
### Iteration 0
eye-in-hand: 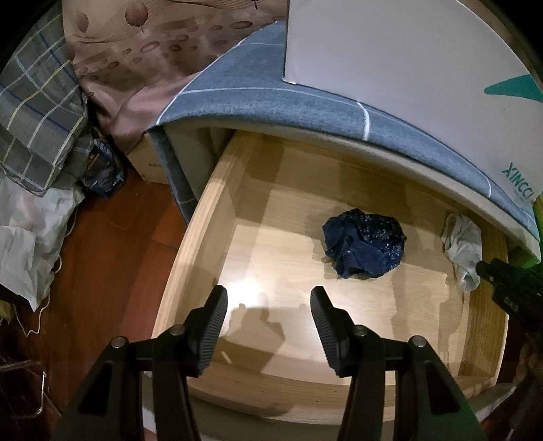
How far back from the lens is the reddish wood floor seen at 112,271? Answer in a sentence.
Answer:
It's roughly 50.4 cm from the lens.
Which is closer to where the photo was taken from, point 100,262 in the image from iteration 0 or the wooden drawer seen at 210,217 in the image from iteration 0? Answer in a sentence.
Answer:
I'd say the wooden drawer seen at 210,217 in the image from iteration 0.
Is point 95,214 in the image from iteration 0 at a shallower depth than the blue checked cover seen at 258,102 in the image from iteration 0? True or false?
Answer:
False.

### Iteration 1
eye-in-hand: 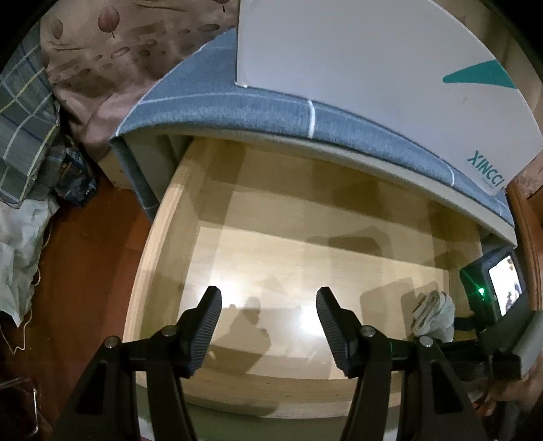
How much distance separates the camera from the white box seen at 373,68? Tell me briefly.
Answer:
Around 8.5 cm.

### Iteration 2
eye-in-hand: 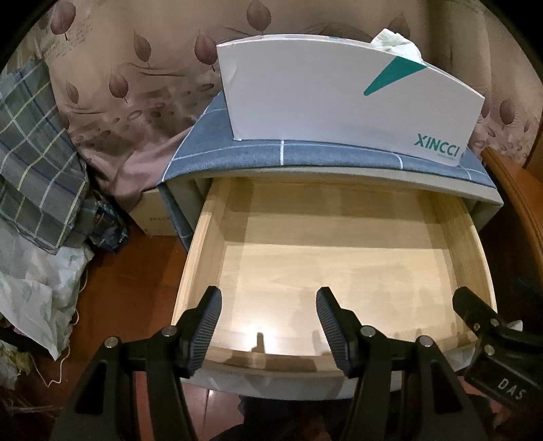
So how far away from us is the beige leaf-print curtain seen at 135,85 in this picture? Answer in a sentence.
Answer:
The camera is 35.7 cm from the beige leaf-print curtain seen at 135,85.
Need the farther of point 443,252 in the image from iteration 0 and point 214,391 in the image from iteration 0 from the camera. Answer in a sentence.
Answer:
The farther one is point 443,252 in the image from iteration 0.
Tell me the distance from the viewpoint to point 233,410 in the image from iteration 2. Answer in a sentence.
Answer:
The depth is 40.4 cm.
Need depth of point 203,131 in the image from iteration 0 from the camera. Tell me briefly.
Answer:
14.4 cm, roughly.
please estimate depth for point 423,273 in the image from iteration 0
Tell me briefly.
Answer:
Depth: 20.7 cm.
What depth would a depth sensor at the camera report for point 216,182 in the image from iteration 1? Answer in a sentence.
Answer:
Point 216,182 in the image from iteration 1 sits about 24.2 cm away.
